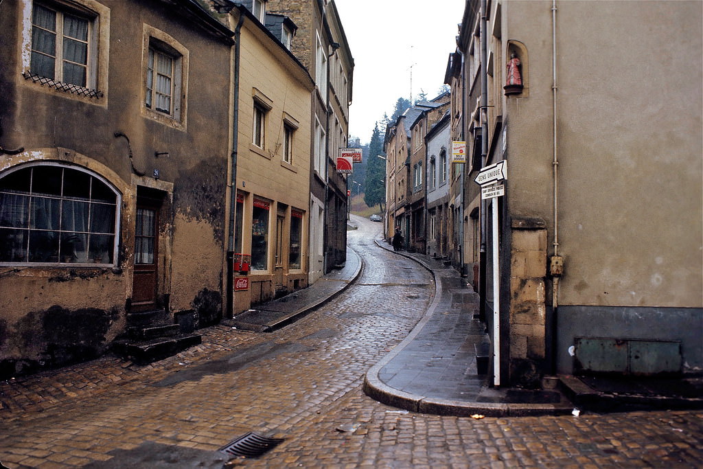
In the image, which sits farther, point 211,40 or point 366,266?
point 366,266

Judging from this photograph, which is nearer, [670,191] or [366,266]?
[670,191]

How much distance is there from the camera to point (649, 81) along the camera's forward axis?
651cm

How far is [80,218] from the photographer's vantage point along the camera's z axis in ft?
28.6

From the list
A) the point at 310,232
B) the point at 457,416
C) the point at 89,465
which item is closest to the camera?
the point at 89,465

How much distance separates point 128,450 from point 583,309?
5221 mm

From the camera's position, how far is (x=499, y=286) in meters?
6.70

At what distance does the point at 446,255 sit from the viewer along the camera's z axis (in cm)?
2750

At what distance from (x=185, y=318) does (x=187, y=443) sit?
18.2 feet

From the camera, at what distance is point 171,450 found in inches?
198

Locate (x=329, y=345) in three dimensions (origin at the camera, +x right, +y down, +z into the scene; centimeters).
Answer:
(-39, 202, 975)

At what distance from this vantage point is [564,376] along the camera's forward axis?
251 inches

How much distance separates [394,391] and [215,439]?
83.6 inches

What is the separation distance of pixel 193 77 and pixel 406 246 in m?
30.1

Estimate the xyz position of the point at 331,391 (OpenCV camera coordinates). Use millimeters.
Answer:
(-256, 2055, 7012)

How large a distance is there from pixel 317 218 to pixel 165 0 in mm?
11112

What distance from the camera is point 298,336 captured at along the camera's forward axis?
1077cm

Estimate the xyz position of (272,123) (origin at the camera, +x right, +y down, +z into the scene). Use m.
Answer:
(-2.15, -3.03, 14.69)

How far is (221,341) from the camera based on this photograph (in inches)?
402

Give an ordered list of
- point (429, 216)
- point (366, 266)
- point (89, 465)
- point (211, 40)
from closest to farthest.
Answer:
point (89, 465) → point (211, 40) → point (366, 266) → point (429, 216)

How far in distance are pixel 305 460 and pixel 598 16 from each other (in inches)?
241

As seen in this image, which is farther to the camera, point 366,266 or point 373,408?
point 366,266

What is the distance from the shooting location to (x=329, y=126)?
75.0 feet
